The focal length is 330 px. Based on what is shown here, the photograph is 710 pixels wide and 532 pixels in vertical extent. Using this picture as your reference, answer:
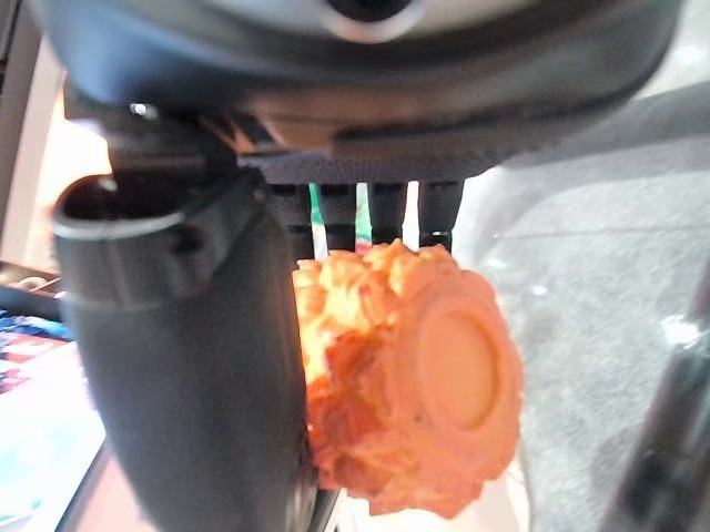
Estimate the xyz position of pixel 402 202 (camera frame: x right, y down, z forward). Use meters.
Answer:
(0.017, -0.026, 0.116)

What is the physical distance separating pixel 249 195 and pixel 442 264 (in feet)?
0.205

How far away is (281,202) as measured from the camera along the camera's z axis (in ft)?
0.317

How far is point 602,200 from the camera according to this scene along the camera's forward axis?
0.586 meters

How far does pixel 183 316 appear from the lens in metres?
0.038

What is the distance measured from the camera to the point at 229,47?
0.036 metres

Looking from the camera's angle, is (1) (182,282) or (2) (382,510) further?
(2) (382,510)

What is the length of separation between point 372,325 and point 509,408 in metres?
0.044

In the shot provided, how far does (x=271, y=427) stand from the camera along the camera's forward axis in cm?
4.9

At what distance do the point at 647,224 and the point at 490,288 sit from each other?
592mm

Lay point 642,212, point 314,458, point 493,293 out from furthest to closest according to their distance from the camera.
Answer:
point 642,212 > point 493,293 > point 314,458

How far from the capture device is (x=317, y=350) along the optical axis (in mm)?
81

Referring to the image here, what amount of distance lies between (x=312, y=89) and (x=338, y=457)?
65mm

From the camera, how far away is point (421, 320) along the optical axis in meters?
0.080

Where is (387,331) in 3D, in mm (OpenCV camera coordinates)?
(8, 13, 80)

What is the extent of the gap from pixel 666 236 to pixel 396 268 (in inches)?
23.84

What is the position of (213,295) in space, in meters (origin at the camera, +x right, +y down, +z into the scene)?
(-0.016, 0.002, 0.040)

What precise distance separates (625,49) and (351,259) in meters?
0.069

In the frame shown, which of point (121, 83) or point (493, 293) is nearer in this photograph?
point (121, 83)

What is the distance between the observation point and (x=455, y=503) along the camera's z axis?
82 millimetres

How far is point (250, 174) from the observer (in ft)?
0.144

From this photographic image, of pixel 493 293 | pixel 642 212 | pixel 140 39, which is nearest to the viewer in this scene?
pixel 140 39

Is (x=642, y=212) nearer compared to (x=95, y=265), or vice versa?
(x=95, y=265)
